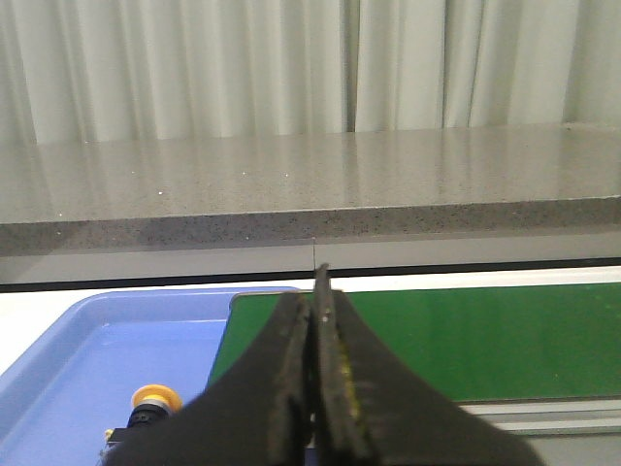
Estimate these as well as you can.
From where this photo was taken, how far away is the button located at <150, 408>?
14.2 inches.
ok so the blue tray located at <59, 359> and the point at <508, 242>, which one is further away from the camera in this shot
The point at <508, 242>.
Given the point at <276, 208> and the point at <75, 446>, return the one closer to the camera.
The point at <75, 446>.
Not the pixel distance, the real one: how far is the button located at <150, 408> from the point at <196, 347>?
5.1 inches.
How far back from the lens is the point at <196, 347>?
19.2 inches.
